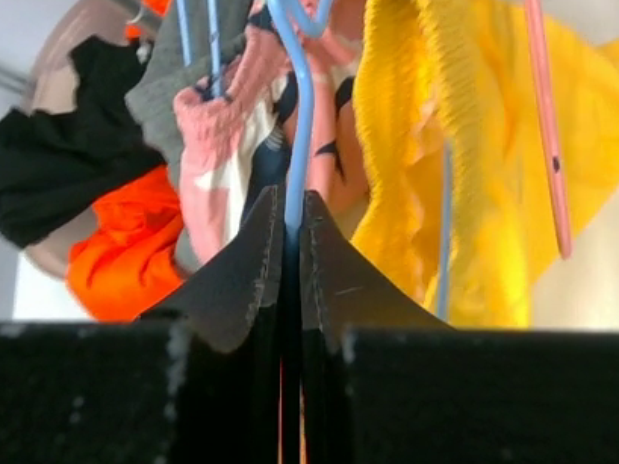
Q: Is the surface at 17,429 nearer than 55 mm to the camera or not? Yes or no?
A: yes
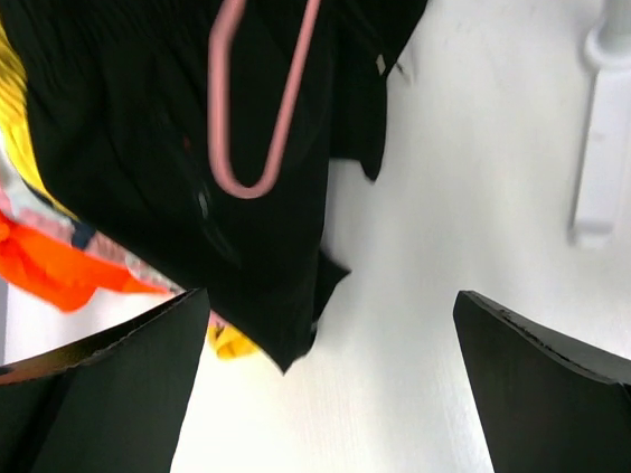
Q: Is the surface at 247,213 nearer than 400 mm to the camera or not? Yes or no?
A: yes
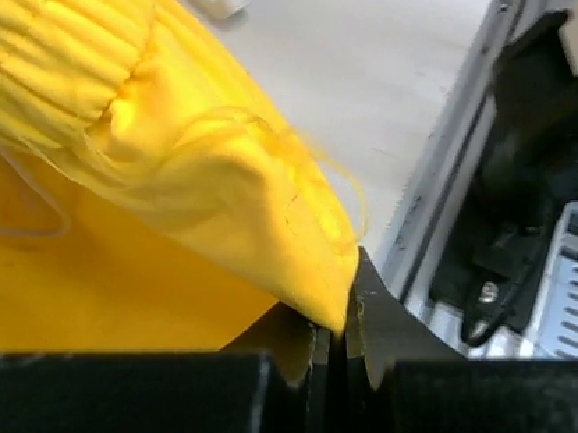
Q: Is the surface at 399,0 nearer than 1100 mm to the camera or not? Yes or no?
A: yes
